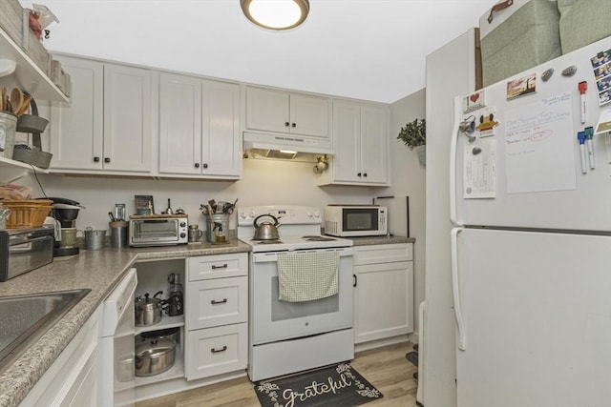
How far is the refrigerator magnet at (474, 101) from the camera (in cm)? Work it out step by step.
Edges: (462, 105), (485, 97)
Real size ≈ 11.6 cm
Size in the image = √((485 − 462)² + (105 − 97)²) = 24 px
Focal length ≈ 280 px
Depth = focal length × real size ÷ size in the image = 280 × 11.6 ÷ 24 = 135.3 cm
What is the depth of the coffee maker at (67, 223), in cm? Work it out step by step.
Edges: (63, 198), (70, 255)
Real size ≈ 39.0 cm
Size in the image = √((70 − 63)² + (255 − 198)²) = 57 px
Depth = focal length × real size ÷ size in the image = 280 × 39.0 ÷ 57 = 191.6 cm
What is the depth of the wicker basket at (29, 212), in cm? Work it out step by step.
Edges: (2, 205), (51, 203)
Real size ≈ 23.3 cm
Size in the image = √((51 − 2)² + (205 − 203)²) = 49 px
Depth = focal length × real size ÷ size in the image = 280 × 23.3 ÷ 49 = 133.1 cm
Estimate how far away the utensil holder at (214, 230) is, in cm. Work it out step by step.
Edges: (214, 213), (214, 243)
Real size ≈ 24.9 cm
Size in the image = 243 − 213 = 30 px
Depth = focal length × real size ÷ size in the image = 280 × 24.9 ÷ 30 = 232.4 cm
